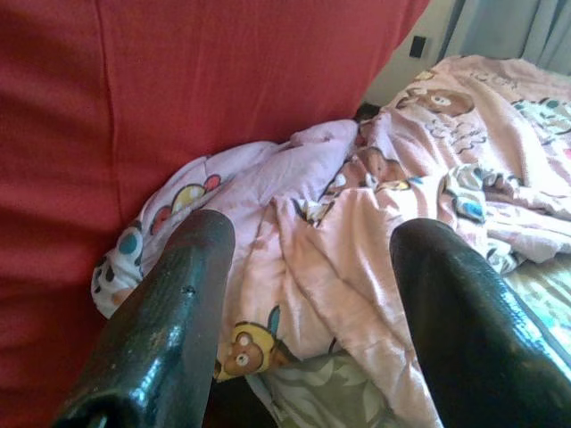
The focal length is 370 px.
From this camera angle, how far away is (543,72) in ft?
3.857

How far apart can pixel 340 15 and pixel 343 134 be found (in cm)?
20.9

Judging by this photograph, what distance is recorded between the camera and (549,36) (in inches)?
48.55

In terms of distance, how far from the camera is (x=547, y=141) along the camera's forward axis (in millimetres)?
818

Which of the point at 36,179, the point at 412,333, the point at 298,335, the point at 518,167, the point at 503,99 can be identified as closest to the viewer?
the point at 412,333

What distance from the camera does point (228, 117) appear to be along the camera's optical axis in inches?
20.24

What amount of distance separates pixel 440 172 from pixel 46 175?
58.4 centimetres

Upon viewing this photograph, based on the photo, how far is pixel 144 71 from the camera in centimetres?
33.9

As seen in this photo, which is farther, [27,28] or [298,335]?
[298,335]

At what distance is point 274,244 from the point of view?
455 millimetres

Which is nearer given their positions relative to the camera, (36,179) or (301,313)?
(36,179)

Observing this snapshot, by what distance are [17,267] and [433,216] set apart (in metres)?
0.495

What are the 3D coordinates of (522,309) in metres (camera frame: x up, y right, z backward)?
(-0.015, 0.040, -0.060)

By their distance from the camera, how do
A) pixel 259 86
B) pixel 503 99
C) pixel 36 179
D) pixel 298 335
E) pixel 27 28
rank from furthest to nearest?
1. pixel 503 99
2. pixel 259 86
3. pixel 298 335
4. pixel 36 179
5. pixel 27 28

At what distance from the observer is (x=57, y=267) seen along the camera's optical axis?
409 mm

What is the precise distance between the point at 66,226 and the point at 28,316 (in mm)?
119

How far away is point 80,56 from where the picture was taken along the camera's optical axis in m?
0.279

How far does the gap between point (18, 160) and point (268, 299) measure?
0.277 meters

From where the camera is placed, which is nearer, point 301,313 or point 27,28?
point 27,28

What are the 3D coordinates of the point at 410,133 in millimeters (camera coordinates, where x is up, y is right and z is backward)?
(184, 265, -770)

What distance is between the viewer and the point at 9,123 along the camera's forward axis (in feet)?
0.905

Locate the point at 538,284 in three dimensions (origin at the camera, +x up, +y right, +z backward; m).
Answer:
(-0.091, 0.350, -0.498)

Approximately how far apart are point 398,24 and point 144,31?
0.508 m
